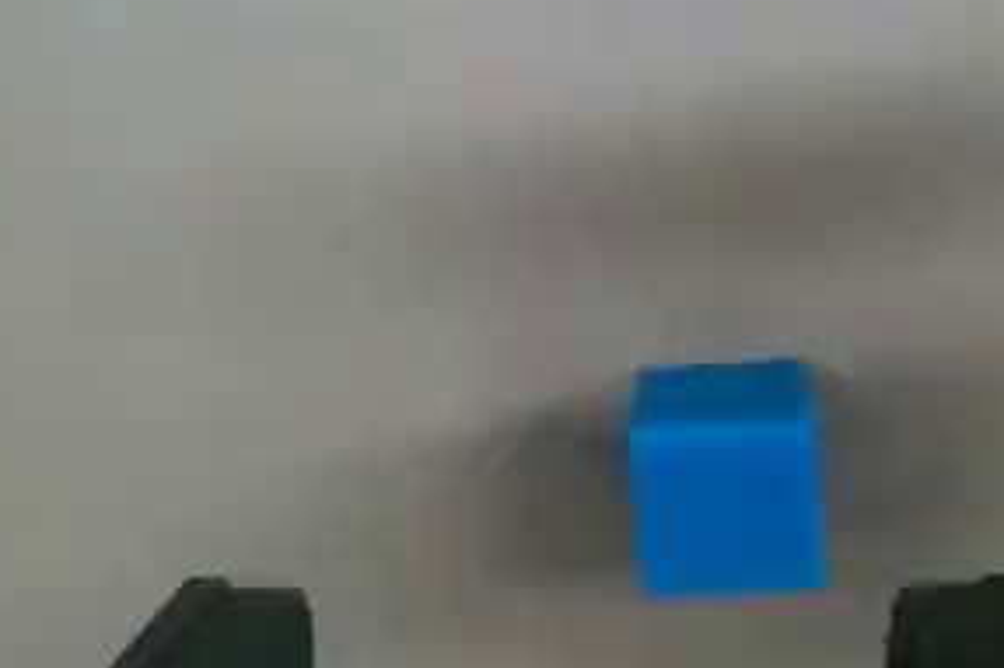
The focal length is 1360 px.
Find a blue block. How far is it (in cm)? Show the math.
Position in the image: (729, 491)
Edge pixels: (719, 366), (733, 593)
Size in pixels = sqrt((733 - 719)^2 + (593 - 366)^2) = 227 px
True size: about 4.5 cm
Depth = focal length * true size / size in pixels = 1360 * 4.5 / 227 = 27.0 cm
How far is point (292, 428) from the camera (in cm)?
28.6
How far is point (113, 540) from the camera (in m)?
0.292
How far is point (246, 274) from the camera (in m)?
0.280
